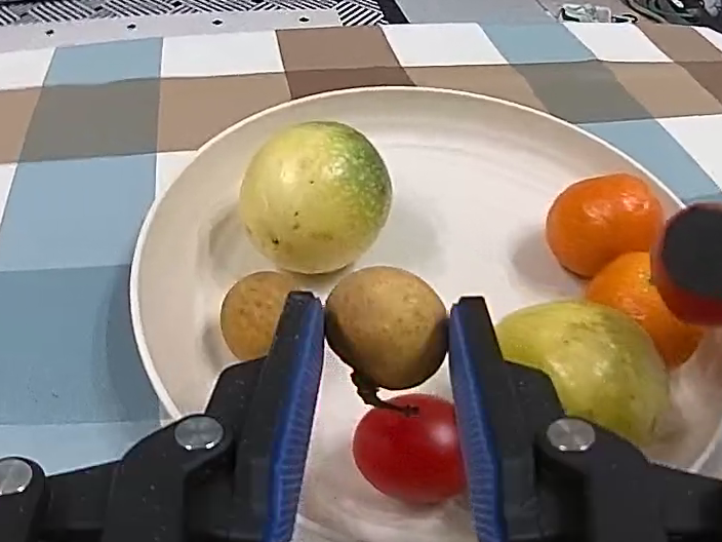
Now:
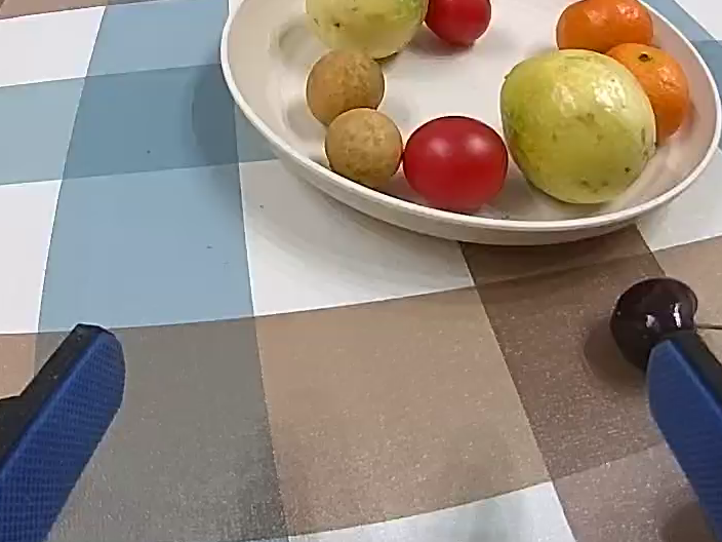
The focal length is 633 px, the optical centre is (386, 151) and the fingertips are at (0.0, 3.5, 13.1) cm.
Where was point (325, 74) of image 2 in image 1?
[255, 309]
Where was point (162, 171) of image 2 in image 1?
[69, 425]
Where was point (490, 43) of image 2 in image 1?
[467, 228]
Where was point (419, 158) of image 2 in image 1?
[371, 451]
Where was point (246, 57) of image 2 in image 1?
[161, 282]
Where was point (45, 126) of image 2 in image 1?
out of view
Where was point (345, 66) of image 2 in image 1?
[281, 298]
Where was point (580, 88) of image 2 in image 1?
[582, 374]
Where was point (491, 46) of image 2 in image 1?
[468, 231]
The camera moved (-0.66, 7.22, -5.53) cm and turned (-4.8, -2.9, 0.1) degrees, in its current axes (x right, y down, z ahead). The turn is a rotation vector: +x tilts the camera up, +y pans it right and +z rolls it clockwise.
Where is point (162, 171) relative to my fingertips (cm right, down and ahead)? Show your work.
In image 1: (69, 425)
Lens distortion: too large to triangulate
Depth by eye: about 25.7 cm
Right of the camera: about -9.5 cm
Down from the camera: about 0.8 cm
From the fingertips = (right, down, depth) - fingertips = (-9.5, 0.8, 25.7) - (0.0, 3.5, 13.1) = (-9.5, -2.7, 12.6) cm
If I closed now, would that point be between the fingertips? no
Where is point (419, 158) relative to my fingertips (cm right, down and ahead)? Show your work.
In image 1: (371, 451)
Lens distortion: too large to triangulate
Depth by eye: about 23.3 cm
Right of the camera = (x - centre x) * depth / focal length = (419 - 386) * 23.3 / 633 = 1.2 cm
Down from the camera = (y - centre y) * depth / focal length = (158 - 151) * 23.3 / 633 = 0.3 cm
From the fingertips = (right, down, depth) - fingertips = (1.2, 0.3, 23.3) - (0.0, 3.5, 13.1) = (1.2, -3.2, 10.2) cm
If I closed now, would that point be between the fingertips? no
